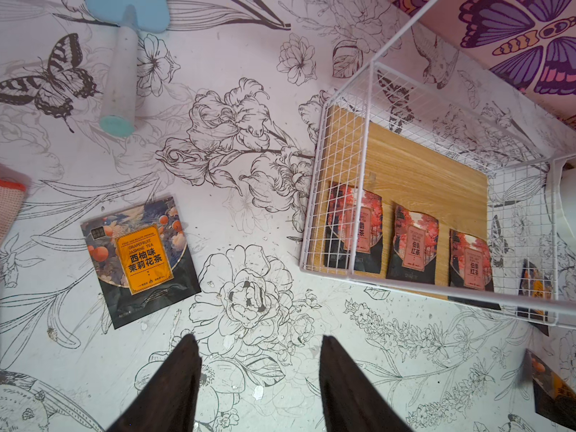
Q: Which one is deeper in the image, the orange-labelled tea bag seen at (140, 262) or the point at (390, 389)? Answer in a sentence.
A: The farther one is the point at (390, 389).
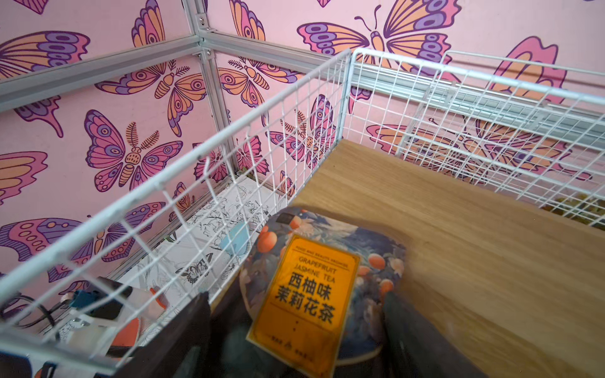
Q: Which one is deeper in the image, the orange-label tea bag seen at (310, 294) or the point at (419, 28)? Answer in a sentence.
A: The farther one is the point at (419, 28).
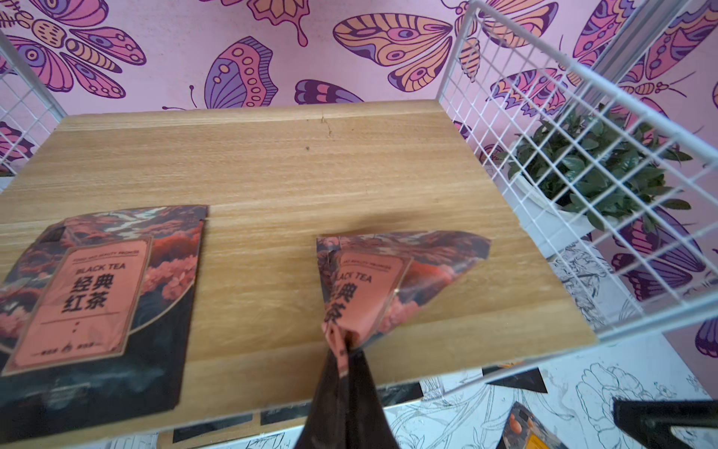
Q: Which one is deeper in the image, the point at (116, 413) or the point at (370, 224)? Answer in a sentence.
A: The farther one is the point at (370, 224).
